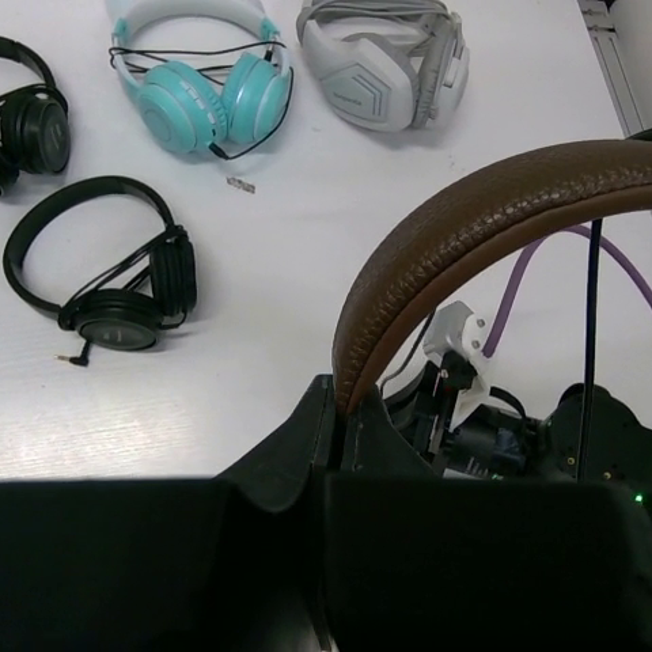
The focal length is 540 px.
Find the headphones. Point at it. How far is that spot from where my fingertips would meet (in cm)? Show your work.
Where the fingertips would meet: at (347, 390), depth: about 14.9 cm
Headphones: at (374, 87), depth: about 55.3 cm
Ahead = object depth - fingertip depth = 55.3 - 14.9 = 40.4 cm
Right of the fingertips: about 1.1 cm
Down from the fingertips: about -27.0 cm
Straight-line distance = sqrt(ahead^2 + right^2 + down^2) = sqrt(40.4^2 + 1.1^2 + (-27.0)^2) = 48.6 cm
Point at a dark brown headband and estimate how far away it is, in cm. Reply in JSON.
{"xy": [537, 193], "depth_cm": 9.8}
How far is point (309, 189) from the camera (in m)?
0.587
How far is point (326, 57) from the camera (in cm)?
56.4
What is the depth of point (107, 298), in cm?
43.6
